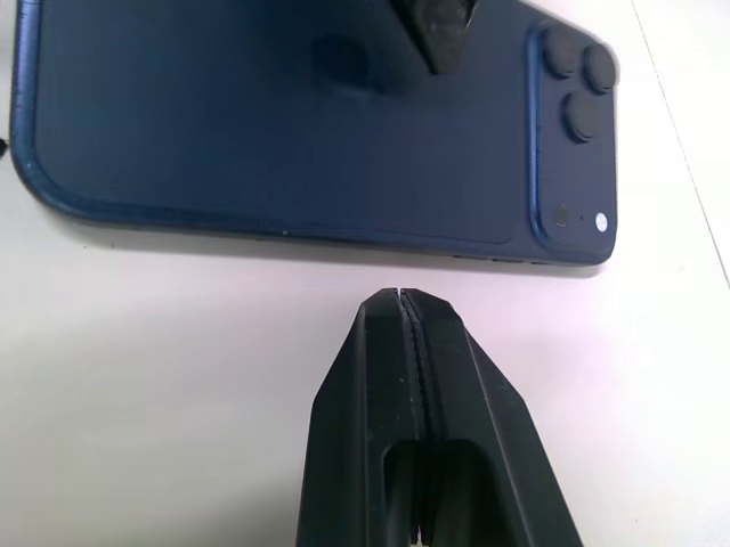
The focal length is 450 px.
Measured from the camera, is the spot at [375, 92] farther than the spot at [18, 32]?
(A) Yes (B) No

A

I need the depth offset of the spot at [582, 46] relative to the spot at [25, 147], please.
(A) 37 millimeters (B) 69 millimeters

B

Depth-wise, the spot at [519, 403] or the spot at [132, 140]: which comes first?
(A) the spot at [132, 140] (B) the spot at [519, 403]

B

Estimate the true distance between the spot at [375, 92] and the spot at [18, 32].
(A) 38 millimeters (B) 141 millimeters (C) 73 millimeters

C

